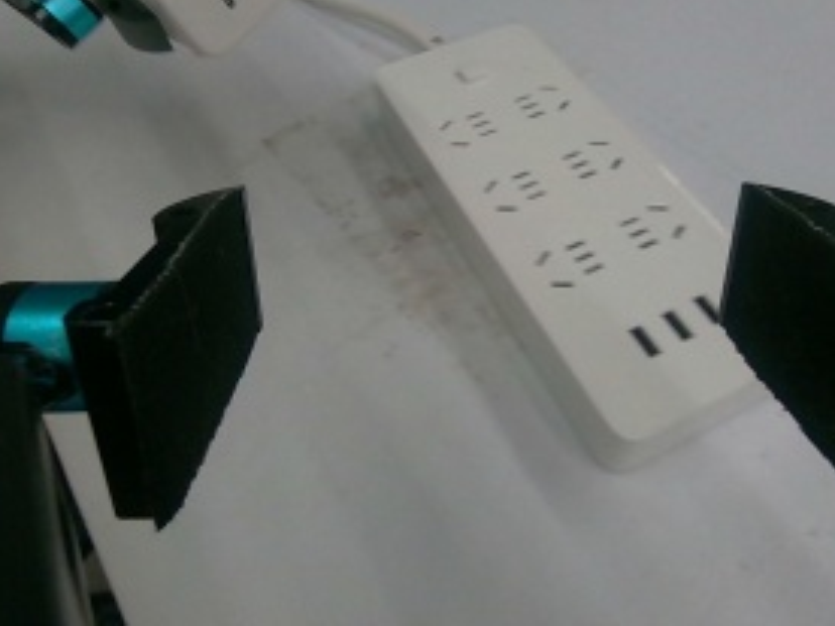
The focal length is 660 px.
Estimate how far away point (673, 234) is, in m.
0.25
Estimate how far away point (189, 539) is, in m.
0.22
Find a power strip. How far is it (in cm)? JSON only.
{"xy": [597, 249], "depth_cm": 24.4}
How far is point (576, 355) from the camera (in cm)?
22.1
